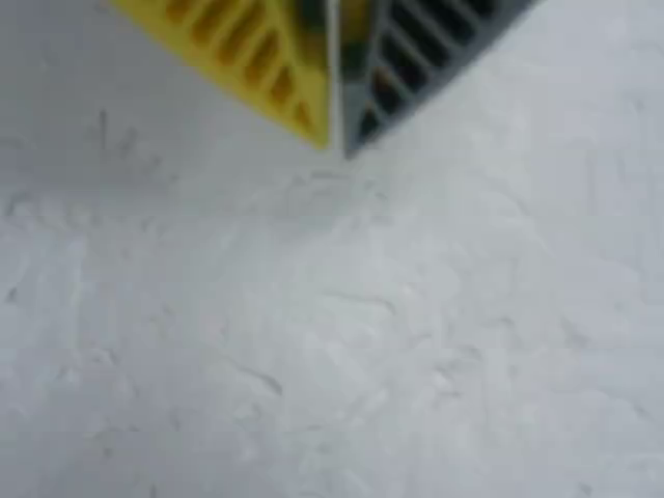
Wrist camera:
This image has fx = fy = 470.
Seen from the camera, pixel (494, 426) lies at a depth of 6 inches.
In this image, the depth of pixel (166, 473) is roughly 6 inches.
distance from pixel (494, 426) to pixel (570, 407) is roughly 1 inch
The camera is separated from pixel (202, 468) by 6 inches.
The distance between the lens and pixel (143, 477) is 6 inches.
